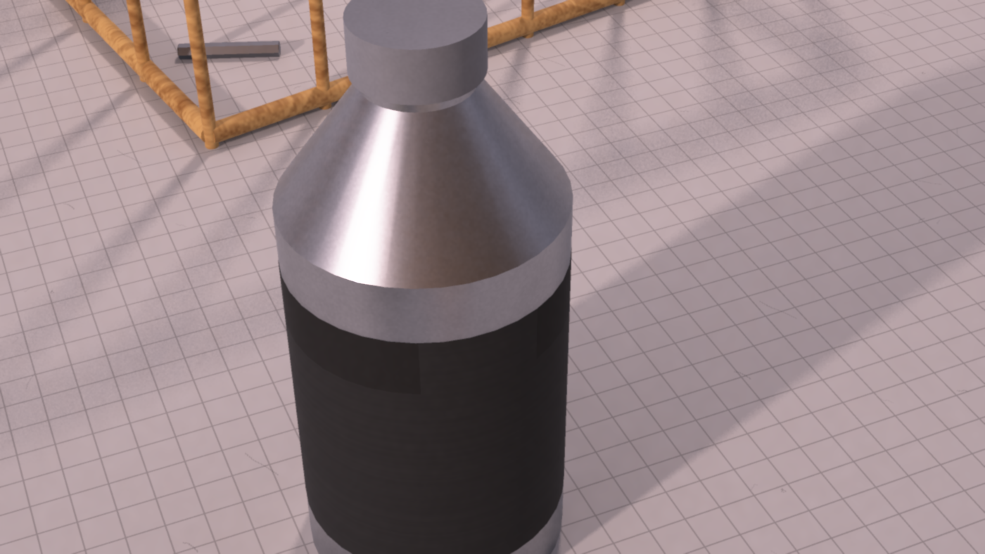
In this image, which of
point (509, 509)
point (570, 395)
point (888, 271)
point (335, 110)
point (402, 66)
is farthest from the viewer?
point (888, 271)

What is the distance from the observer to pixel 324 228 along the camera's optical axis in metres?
0.319

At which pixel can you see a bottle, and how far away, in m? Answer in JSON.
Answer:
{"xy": [427, 298], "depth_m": 0.315}

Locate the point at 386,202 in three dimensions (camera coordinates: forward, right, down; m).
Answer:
(0.313, -0.022, -0.016)

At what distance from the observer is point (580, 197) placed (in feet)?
1.706

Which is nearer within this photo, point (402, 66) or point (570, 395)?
point (402, 66)

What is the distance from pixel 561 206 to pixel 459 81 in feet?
0.134

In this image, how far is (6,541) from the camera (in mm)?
398

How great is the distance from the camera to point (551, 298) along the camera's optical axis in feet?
1.100

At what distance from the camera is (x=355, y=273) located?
0.315 metres

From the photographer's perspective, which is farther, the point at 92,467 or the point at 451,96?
the point at 92,467

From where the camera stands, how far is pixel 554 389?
1.169 ft

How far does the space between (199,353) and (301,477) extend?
0.064 m

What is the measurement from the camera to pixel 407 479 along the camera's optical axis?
349 millimetres

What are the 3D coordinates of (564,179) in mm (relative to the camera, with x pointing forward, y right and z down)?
(340, 16, -22)

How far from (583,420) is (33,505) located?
0.509 feet

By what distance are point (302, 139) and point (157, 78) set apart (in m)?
0.065

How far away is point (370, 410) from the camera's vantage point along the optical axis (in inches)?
13.30
